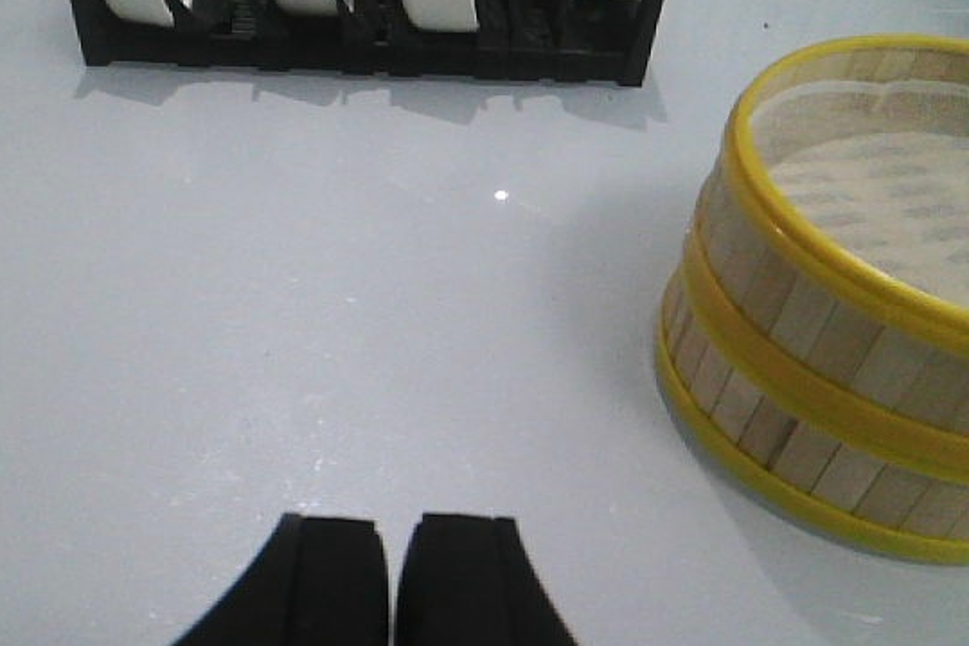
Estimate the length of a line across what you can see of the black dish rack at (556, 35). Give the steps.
Physical size ≈ 40.1 cm
Opposite edges: (80, 37), (653, 37)
Size in pixels = 653 − 80 = 573 px
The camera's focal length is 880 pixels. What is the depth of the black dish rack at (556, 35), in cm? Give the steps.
Depth = focal length × physical size ÷ size in pixels = 880 × 40.1 ÷ 573 = 61.6 cm
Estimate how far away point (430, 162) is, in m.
0.572
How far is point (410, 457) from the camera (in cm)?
41.3
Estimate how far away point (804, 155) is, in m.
0.425
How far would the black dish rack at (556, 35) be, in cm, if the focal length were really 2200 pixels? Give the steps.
Depth = focal length × physical size ÷ size in pixels = 2200 × 40.1 ÷ 573 = 154.0 cm
